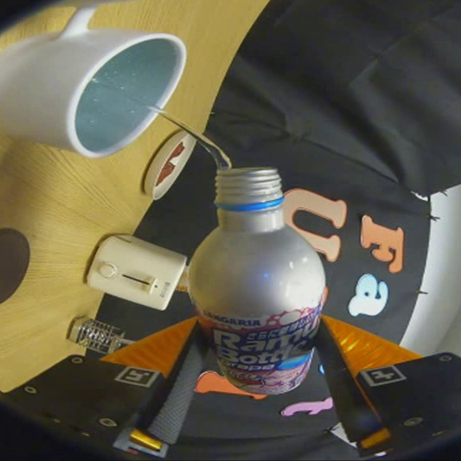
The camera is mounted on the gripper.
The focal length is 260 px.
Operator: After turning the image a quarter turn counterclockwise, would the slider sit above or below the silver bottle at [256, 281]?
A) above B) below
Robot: B
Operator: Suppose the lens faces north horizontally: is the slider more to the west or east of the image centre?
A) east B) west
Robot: B
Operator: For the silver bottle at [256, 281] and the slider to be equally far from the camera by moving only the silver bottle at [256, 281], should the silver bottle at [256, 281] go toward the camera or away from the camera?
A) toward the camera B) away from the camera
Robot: B
